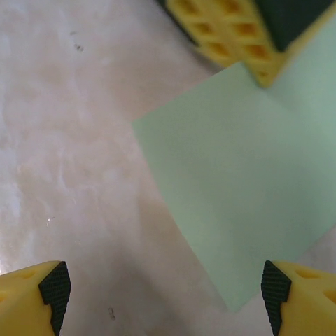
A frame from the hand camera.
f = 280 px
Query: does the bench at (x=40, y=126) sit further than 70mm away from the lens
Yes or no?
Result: Yes.
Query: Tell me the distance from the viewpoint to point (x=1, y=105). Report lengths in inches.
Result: Around 5.4in.
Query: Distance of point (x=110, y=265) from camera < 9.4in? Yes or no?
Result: Yes.
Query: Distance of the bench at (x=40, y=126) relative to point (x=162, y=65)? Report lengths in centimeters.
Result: Around 7.4cm.
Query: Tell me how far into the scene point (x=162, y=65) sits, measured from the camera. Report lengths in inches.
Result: Around 6.2in.
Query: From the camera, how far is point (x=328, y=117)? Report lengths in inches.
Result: Around 6.3in.
